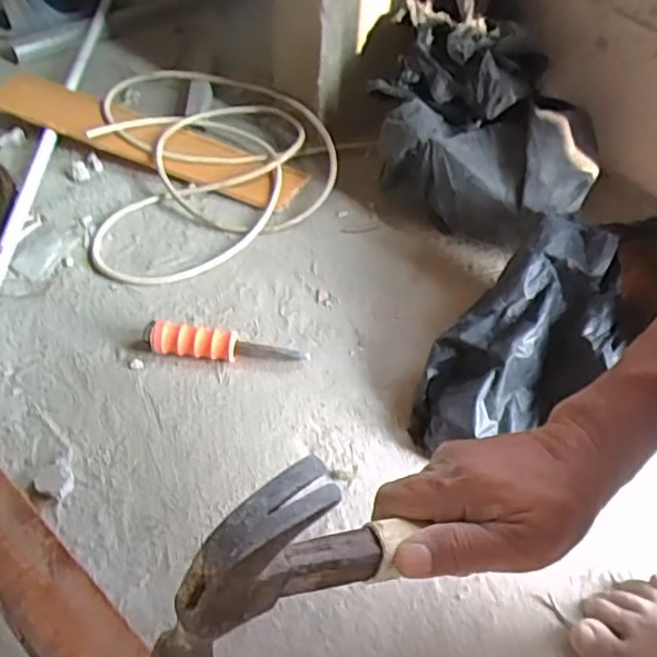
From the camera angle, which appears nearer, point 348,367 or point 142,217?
point 348,367

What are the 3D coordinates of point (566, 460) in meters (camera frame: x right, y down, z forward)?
(0.121, 0.067, 0.325)

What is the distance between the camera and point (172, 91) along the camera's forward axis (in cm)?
102.5

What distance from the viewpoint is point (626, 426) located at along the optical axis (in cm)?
32.5

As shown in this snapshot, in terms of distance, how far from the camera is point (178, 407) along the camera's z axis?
0.641 metres

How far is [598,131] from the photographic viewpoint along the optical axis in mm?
862

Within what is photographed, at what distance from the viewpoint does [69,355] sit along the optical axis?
674 millimetres

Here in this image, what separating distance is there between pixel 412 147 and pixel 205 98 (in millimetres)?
425

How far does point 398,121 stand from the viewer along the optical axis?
2.578ft

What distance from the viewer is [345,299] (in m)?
0.761

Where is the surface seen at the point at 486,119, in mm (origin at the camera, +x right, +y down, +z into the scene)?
(202, -267, 815)

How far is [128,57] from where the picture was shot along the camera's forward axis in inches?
41.75

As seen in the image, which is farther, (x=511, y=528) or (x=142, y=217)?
(x=142, y=217)

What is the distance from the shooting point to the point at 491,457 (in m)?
0.338

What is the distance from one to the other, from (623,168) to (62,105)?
30.64 inches

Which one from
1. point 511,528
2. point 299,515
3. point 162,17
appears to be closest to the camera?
point 299,515

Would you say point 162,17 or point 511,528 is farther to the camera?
point 162,17

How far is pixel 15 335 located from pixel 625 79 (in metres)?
0.785

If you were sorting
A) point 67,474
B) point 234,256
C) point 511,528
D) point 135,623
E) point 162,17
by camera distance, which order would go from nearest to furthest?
point 511,528, point 135,623, point 67,474, point 234,256, point 162,17

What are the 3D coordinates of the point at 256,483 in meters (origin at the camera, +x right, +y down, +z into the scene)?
(-0.067, 0.144, 0.598)

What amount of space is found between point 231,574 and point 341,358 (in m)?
0.466

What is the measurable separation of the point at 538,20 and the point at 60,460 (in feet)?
2.534

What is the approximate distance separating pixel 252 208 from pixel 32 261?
0.275 m
